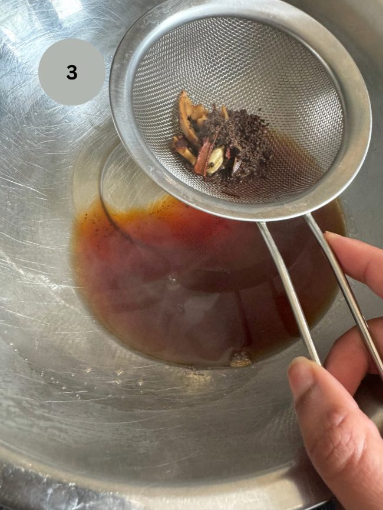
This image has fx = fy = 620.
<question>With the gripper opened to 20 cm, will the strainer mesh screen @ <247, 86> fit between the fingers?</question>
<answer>yes</answer>
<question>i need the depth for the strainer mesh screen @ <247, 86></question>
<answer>about 0.200 m</answer>
